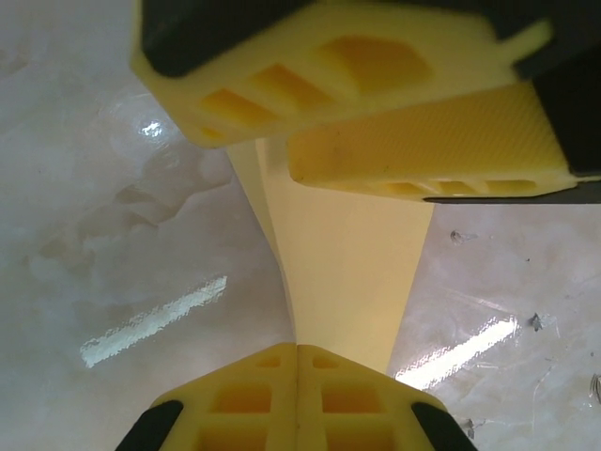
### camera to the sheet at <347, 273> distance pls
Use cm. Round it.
About 16 cm.

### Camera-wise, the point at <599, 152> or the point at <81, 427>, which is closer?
The point at <599, 152> is nearer the lens.

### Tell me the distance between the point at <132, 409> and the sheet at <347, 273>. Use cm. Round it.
I'd say 10 cm.

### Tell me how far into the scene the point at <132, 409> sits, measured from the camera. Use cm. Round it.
Maybe 15 cm.

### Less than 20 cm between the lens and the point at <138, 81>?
yep

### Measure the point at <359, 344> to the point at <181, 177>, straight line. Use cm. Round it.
My estimate is 10 cm.

